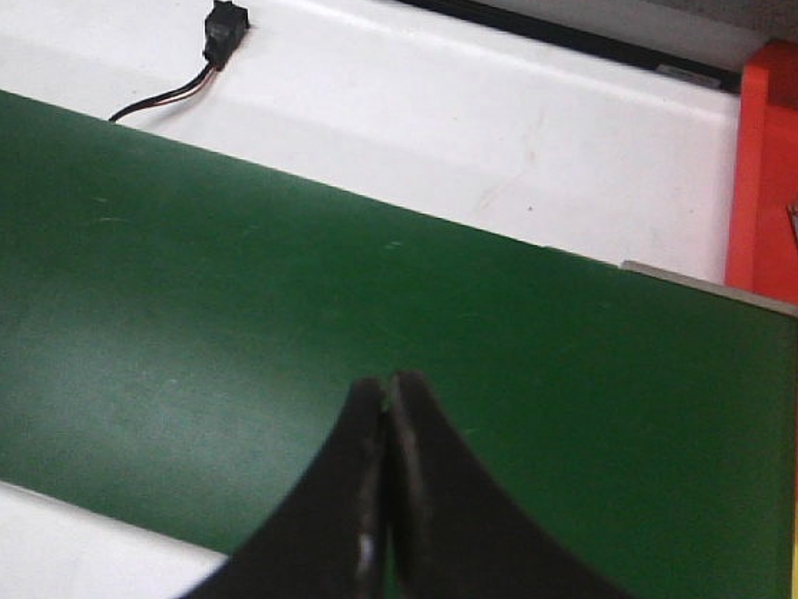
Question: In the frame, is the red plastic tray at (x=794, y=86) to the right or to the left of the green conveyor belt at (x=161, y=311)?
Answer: right

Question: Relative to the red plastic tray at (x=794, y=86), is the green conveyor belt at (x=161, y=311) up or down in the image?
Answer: down

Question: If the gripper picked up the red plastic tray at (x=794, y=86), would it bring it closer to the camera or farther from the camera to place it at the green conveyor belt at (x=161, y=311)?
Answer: closer

